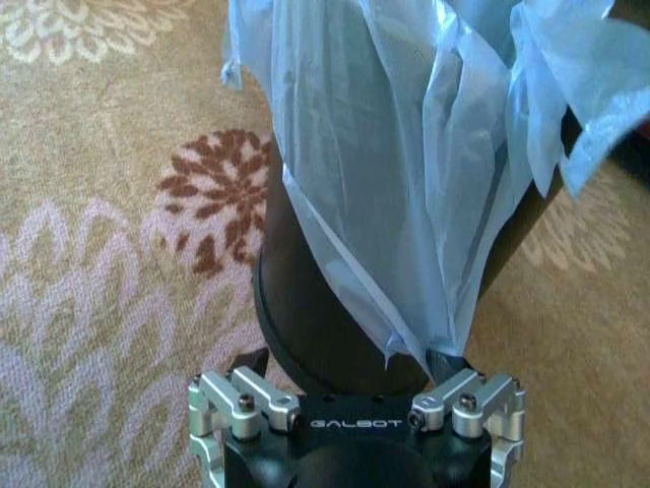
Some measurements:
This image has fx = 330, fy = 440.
Prompt: What's nearer the camera in this picture, the surface at (200,136) or the half-covered trash bin at (325,336)? Tell me briefly.
Response: the half-covered trash bin at (325,336)

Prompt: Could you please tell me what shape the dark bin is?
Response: The dark bin is roughly cylindrical.

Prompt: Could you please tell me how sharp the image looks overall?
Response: Slightly soft and grainy

Prompt: Distance of the surface at (200,136) relative to the half-covered trash bin at (325,336) (centimetres)? Answer in a sentence.
Response: It's about 32.0 centimeters.

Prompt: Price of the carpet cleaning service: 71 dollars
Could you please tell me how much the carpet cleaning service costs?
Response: The carpet cleaning service costs 71 dollars.

Prompt: From the camera, how far is the surface at (631,227) (centimetres)? Tell me briefly.
Response: Somewhere near 57.9 centimeters.

Prompt: How far is it from the surface at (377,296) over to the surface at (631,227) (centimetres)? Answer in a sentence.
Response: That's roughly 64.0 centimeters.

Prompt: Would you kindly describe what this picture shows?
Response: A robotic gripper is next to a dark bin with a pale blue plastic bag draped over it, standing on a floral-patterned carpet.

